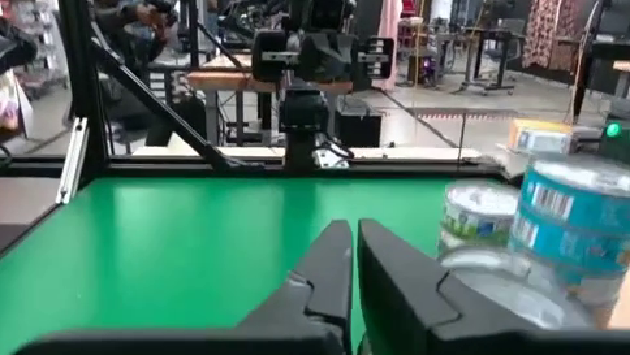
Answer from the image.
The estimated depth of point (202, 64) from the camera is 7.6 ft.
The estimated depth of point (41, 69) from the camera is 13.7 ft.
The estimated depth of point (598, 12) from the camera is 11.1 ft.
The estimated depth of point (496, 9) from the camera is 16.2 ft.
